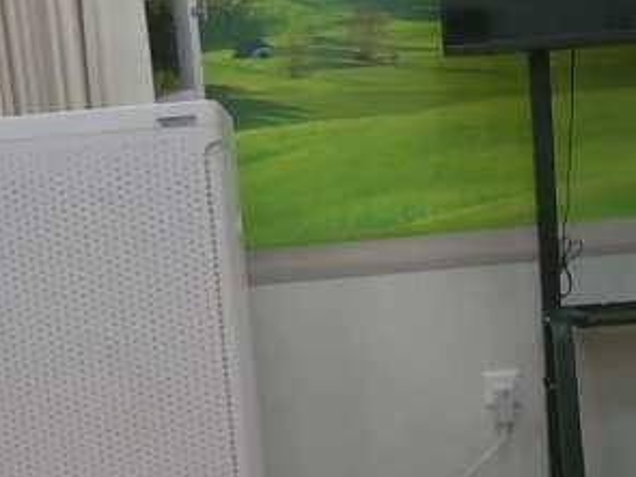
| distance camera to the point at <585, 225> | 202 cm |
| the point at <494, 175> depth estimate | 202 cm |
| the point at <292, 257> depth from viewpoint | 205 cm |
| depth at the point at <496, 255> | 203 cm |
